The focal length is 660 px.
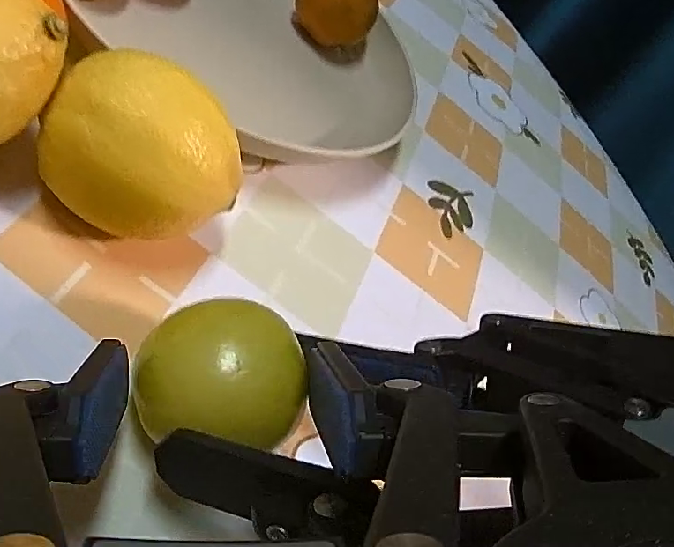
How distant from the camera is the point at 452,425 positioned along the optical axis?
9.8 cm

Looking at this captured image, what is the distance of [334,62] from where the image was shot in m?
0.339

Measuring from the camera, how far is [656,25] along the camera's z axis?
60.3 cm

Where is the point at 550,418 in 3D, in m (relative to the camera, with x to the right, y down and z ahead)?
(0.034, 0.023, 0.099)

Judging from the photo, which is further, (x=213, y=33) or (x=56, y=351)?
(x=213, y=33)

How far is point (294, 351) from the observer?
0.523 ft

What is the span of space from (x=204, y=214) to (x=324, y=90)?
0.482 ft

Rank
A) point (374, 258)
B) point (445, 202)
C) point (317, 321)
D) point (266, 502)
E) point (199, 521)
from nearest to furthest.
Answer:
point (266, 502) → point (199, 521) → point (317, 321) → point (374, 258) → point (445, 202)

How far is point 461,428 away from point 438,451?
19 mm

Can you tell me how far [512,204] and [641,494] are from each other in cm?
32.2

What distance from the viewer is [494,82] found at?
47.1 cm

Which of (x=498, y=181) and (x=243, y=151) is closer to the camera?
(x=243, y=151)

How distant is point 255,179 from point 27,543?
212mm

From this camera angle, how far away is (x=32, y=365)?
168mm

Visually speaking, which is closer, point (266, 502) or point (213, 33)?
point (266, 502)

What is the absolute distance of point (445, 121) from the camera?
15.24 inches

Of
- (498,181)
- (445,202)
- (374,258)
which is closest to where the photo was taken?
(374,258)

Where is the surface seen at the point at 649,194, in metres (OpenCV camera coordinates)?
(0.335, -0.074, 0.643)

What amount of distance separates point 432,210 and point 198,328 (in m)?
0.197

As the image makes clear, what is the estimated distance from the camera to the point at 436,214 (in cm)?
32.7

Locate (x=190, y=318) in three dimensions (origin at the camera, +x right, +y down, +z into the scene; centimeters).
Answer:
(-3.5, 1.1, 15.5)

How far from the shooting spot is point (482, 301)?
0.312 metres

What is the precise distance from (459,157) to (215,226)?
18.5 cm
